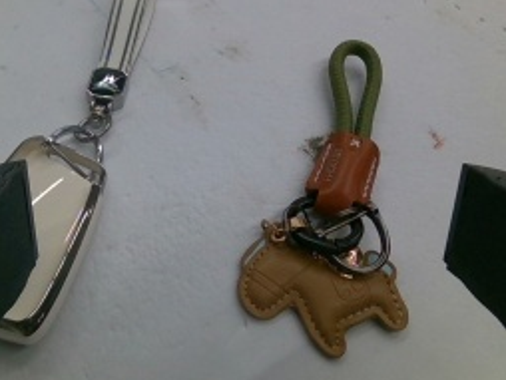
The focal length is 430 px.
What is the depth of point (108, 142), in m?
0.183
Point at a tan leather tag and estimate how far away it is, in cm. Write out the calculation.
Position in the image: (289, 279)
Opposite edges: (244, 269), (404, 326)
Size in pixels = √((404 − 244)² + (326 − 269)²) = 170 px
Actual size ≈ 5.6 cm
Distance = focal length × actual size / size in pixels = 430 × 5.6 / 170 = 14.2 cm
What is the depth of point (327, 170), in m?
0.170
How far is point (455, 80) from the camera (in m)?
0.227
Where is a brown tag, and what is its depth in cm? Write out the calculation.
Position in the image: (339, 184)
Opposite edges: (313, 167), (370, 183)
Size in pixels = √((370 − 313)² + (183 − 167)²) = 59 px
Actual size ≈ 2.2 cm
Distance = focal length × actual size / size in pixels = 430 × 2.2 / 59 = 16.0 cm
